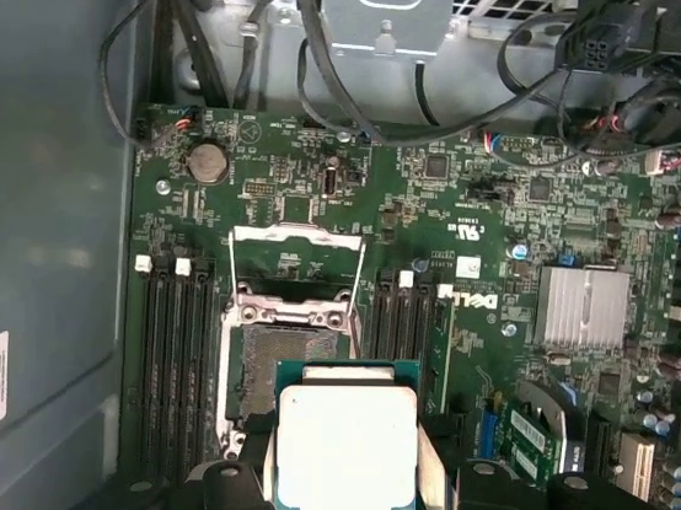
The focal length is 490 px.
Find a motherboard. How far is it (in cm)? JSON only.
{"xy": [520, 280], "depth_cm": 27.1}
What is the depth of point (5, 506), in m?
0.173
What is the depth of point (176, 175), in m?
0.263
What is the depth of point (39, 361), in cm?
18.6
